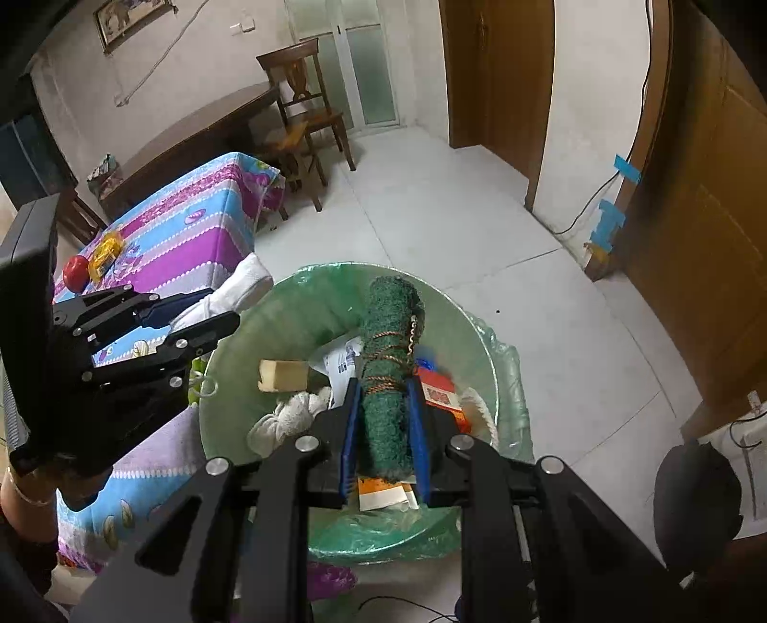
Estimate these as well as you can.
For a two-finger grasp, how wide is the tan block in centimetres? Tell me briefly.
roughly 3.3 centimeters
